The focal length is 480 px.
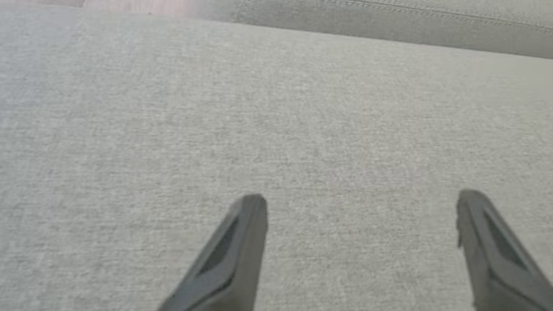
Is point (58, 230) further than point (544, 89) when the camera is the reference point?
No

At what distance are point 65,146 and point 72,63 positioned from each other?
0.073 metres

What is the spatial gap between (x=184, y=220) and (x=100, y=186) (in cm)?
3.6

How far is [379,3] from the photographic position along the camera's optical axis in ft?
1.742

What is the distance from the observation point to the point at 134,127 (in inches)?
8.81

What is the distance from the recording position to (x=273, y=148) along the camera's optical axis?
21.9 centimetres

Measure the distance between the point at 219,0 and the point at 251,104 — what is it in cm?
35.7

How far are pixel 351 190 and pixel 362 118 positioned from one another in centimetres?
5.8

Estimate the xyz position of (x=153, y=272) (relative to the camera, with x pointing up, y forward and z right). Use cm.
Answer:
(-3.8, 16.5, -3.9)

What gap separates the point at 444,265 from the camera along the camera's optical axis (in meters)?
0.174

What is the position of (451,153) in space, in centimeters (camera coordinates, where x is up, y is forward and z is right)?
(0.1, 23.0, 8.7)

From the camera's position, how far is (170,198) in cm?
19.1

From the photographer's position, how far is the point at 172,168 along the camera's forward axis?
20.3 cm

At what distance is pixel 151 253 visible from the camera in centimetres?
17.0

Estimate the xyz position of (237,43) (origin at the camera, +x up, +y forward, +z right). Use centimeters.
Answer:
(7.2, 31.9, -2.4)

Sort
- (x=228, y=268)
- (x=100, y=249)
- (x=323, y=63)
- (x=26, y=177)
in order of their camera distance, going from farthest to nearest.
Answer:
(x=323, y=63), (x=26, y=177), (x=100, y=249), (x=228, y=268)

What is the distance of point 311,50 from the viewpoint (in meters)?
0.321

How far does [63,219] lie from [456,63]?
0.894ft

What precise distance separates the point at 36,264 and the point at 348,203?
0.361 ft

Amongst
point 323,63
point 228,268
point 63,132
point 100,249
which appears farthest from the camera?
point 323,63

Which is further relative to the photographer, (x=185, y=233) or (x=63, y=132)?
(x=63, y=132)

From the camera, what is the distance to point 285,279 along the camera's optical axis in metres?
0.165

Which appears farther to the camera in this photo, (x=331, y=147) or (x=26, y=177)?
(x=331, y=147)
